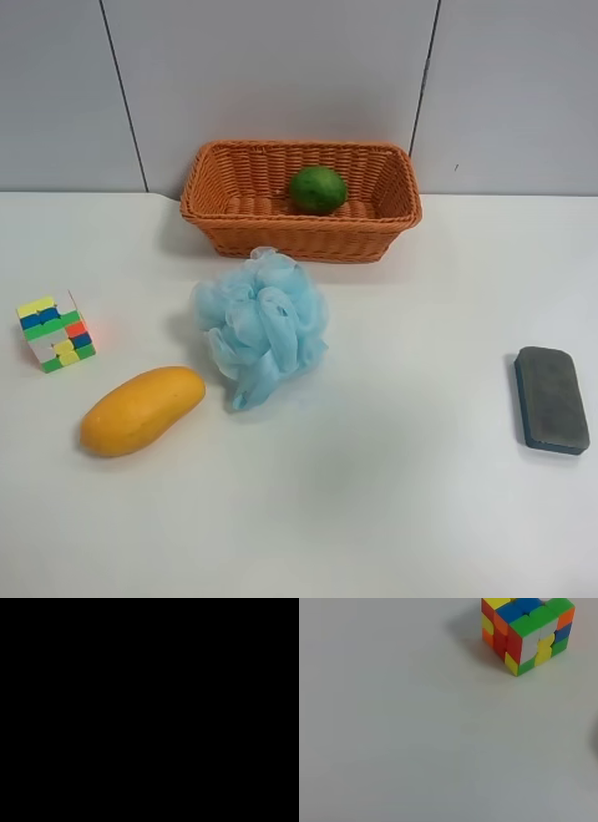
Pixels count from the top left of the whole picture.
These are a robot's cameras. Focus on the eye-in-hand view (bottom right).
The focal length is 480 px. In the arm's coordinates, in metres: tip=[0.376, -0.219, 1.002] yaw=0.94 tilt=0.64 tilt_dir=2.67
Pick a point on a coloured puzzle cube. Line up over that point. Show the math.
Coloured puzzle cube: at (526, 632)
Where the gripper would land: (501, 800)
Offset right in the image ≈ 0.019 m
Offset up in the image ≈ 0.103 m
Image right, in the arm's axes = (cos(yaw), sin(yaw)) = (cos(0.94), sin(0.94)) = (0.590, 0.808)
Image up, in the arm's axes = (-sin(yaw), cos(yaw)) = (-0.808, 0.590)
Move = offset right × image right + offset up × image up = 0.019 × (0.590, 0.808) + 0.103 × (-0.808, 0.590) = (-0.072, 0.076) m
Target = tip + move = (0.376, -0.219) + (-0.072, 0.076) = (0.304, -0.143) m
Distance to move = √((-0.072)² + 0.076²) = 0.105 m
Lined up before moving (within 0.02 m)? 0.105 ≥ 0.02, so no
